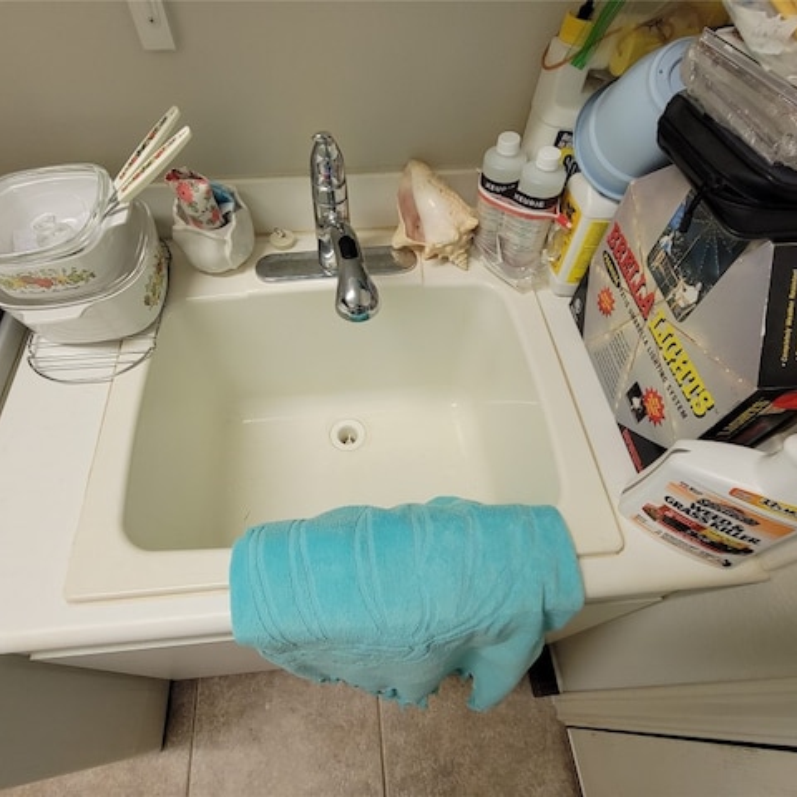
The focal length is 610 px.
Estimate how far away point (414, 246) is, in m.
0.95
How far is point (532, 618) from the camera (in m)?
0.67
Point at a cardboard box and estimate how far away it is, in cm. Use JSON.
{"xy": [708, 319], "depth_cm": 62.2}
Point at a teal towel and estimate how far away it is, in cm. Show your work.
Position in the image: (409, 595)
Edges: (233, 601), (581, 588)
Apparent span = √((581 − 233)² + (601 − 588)²) = 348 px
Actual span ≈ 38.4 cm
Distance = focal length × actual span ÷ apparent span = 610 × 38.4 ÷ 348 = 67.3 cm
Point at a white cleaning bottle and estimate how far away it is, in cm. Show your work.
Position in the image: (532, 213)
Edges: (512, 276), (552, 146)
Apparent span = √((552 − 512)² + (276 − 146)²) = 136 px
Actual span ≈ 18.7 cm
Distance = focal length × actual span ÷ apparent span = 610 × 18.7 ÷ 136 = 83.9 cm
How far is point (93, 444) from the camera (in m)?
0.79
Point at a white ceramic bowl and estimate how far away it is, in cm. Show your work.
Position in the image: (103, 304)
Edges: (27, 326), (168, 269)
Apparent span = √((168 − 27)² + (326 − 269)²) = 152 px
Actual span ≈ 20.1 cm
Distance = focal length × actual span ÷ apparent span = 610 × 20.1 ÷ 152 = 80.7 cm
